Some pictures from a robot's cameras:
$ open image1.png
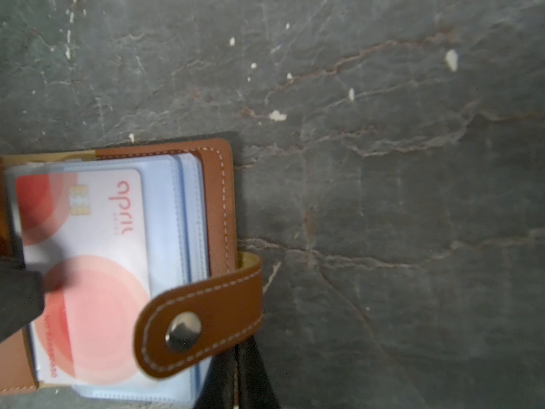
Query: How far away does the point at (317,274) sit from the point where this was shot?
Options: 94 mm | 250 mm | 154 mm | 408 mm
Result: 94 mm
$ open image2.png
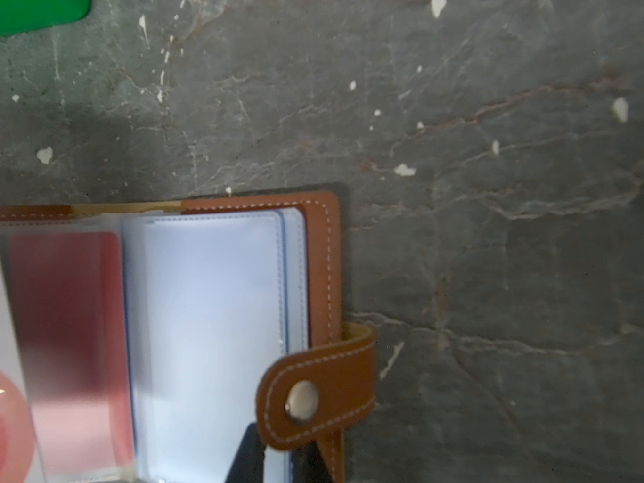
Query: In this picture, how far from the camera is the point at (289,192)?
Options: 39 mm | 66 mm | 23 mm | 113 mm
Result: 113 mm
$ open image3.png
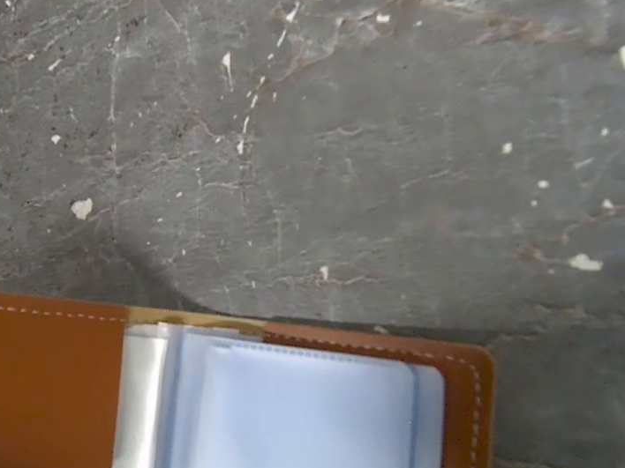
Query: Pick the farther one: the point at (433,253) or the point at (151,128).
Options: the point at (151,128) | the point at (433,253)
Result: the point at (151,128)
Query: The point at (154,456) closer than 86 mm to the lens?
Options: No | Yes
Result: No
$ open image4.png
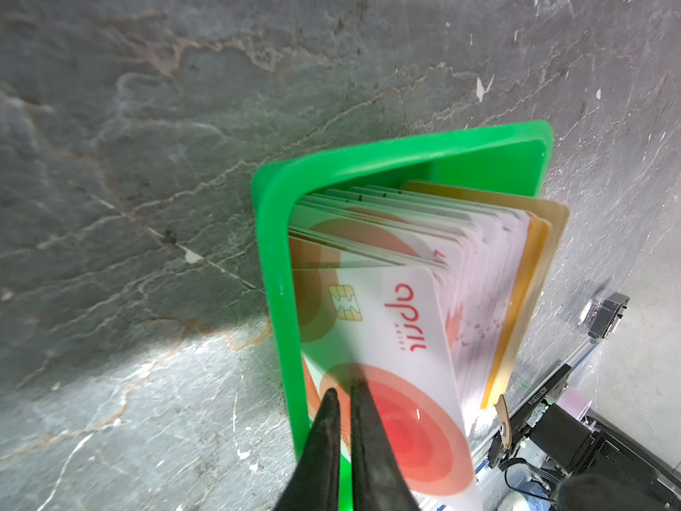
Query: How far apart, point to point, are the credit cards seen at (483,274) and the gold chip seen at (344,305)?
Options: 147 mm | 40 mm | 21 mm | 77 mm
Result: 40 mm
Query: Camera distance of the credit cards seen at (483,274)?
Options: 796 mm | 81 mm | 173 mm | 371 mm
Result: 81 mm
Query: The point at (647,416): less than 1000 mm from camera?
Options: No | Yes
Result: Yes
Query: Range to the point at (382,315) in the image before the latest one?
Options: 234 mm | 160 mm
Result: 160 mm
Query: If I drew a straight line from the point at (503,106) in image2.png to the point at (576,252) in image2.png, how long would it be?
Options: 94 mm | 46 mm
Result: 46 mm
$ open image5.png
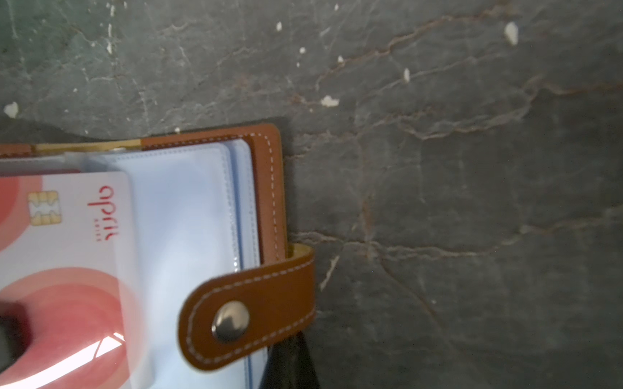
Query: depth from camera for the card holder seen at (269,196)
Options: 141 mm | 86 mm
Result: 86 mm
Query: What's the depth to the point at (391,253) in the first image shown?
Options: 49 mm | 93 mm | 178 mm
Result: 93 mm
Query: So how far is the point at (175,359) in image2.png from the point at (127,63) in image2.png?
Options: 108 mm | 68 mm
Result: 108 mm
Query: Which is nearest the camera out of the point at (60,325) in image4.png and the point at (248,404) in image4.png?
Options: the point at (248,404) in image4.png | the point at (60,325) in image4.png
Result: the point at (60,325) in image4.png
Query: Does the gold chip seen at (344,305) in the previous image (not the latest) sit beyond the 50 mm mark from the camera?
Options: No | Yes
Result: Yes
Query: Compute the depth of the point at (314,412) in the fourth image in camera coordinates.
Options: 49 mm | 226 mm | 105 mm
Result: 105 mm
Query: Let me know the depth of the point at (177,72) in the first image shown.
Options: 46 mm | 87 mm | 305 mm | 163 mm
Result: 87 mm
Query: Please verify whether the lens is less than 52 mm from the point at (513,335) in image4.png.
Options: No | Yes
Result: No
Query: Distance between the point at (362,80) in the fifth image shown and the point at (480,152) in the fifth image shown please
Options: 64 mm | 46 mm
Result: 46 mm
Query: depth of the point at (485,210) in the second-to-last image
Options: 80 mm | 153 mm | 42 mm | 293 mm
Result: 80 mm
